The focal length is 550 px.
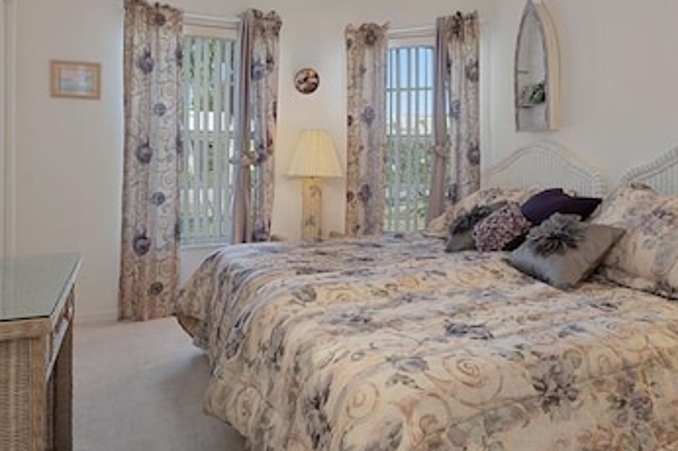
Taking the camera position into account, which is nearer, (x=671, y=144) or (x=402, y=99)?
(x=671, y=144)

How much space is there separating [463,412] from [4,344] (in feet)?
3.76

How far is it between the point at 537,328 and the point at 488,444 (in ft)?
1.60

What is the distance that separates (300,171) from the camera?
4.48 metres

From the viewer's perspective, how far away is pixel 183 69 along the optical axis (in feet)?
14.0

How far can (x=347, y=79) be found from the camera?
15.1 feet

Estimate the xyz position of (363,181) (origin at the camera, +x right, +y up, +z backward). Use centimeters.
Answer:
(22, 39, -467)

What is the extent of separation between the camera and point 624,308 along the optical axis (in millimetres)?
2007

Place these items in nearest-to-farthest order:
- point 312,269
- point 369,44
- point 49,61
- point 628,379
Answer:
point 628,379, point 312,269, point 49,61, point 369,44

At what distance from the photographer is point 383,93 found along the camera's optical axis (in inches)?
180

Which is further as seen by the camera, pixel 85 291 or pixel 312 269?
pixel 85 291

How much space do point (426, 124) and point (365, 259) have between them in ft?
6.94

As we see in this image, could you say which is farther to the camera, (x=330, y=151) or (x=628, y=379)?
(x=330, y=151)

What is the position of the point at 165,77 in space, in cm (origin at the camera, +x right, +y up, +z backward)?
(-130, 113, -410)

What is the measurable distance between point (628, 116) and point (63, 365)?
3061mm

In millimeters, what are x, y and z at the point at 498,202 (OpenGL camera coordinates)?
(979, 147, -3304)

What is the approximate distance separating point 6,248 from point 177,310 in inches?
55.9

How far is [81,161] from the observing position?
406cm

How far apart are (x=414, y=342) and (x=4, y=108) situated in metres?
3.39

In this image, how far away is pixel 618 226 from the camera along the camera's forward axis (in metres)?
2.50

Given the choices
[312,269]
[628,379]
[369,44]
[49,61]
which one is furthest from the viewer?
[369,44]

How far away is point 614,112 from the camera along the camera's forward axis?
3.14 metres

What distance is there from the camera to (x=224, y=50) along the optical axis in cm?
442
